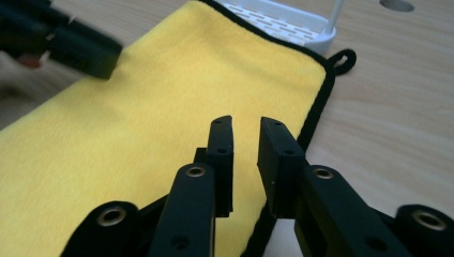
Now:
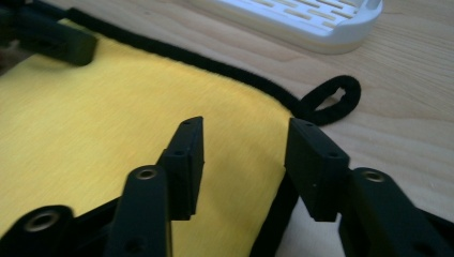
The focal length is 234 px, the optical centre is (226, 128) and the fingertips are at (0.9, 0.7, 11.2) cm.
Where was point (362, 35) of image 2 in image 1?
[323, 51]
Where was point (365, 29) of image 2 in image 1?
[325, 46]
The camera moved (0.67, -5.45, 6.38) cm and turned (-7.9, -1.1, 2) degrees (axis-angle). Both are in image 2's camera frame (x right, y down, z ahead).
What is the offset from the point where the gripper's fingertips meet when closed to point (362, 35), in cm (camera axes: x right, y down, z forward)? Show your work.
Match in image 1: (323, 51)
Lens distortion: small
Corrected for the turn = (323, 51) rotated by (7.9, 1.1, -2) degrees = (331, 9)
Shift in x = 331 - 362 = -31 px
Pixels from centre = 331 - 226 = 105 px
Depth = (focal length × move right - pixels from centre × move ahead) / shift = (234 × 0.67 - 105 × 6.38) / (-31) = (156.78 - 669.9) / (-31) = -513.12 / (-31) = 16.6 cm
Right of the camera = (x - centre x) × depth / focal length = (362 - 226) × 16.6 / 234 = 9.6 cm
Down from the camera = (y - centre y) × depth / focal length = (35 - 128) × 16.6 / 234 = -6.6 cm
Offset = (right, down, depth) - fingertips = (9.6, -6.6, 16.6) - (0.9, 0.7, 11.2) = (8.7, -7.3, 5.4) cm
Between the fingers? no
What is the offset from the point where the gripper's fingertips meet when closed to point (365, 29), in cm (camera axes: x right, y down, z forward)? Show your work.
Match in image 1: (325, 46)
Lens distortion: small
Corrected for the turn = (325, 46) rotated by (7.9, 1.1, -2) degrees = (333, 3)
Shift in x = 333 - 365 = -32 px
Pixels from centre = 333 - 226 = 107 px
Depth = (focal length × move right - pixels from centre × move ahead) / shift = (234 × 0.67 - 107 × 6.38) / (-32) = (156.78 - 682.66) / (-32) = -525.88 / (-32) = 16.4 cm
Right of the camera ≈ 9.9 cm
Down from the camera ≈ -7.0 cm
Offset = (right, down, depth) - fingertips = (9.9, -7.0, 16.4) - (0.9, 0.7, 11.2) = (9.0, -7.7, 5.2) cm
Between the fingers? no
